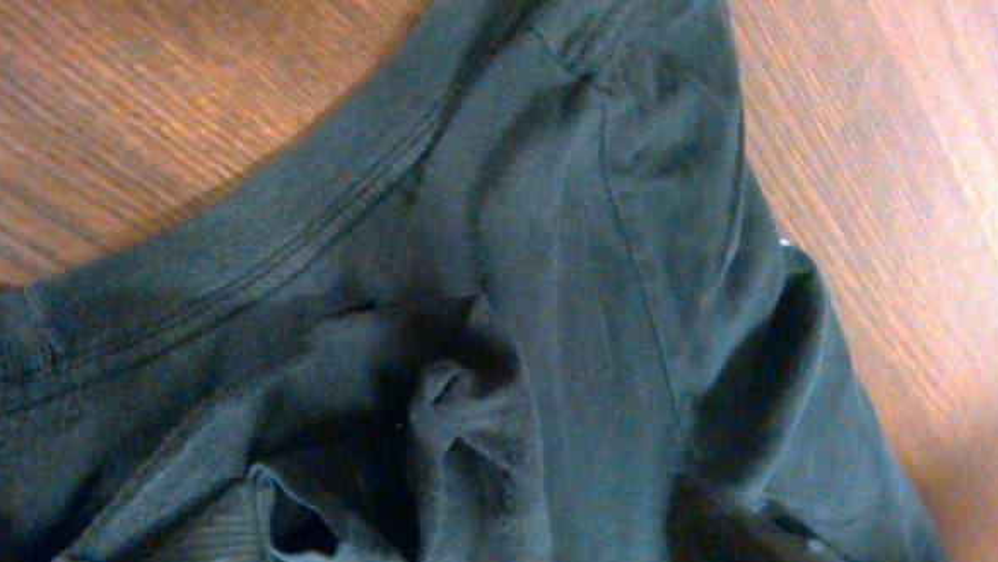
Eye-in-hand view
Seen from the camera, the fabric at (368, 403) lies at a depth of 14.9 cm.
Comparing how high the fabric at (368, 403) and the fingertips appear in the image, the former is higher.
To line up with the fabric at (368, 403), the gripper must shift left.
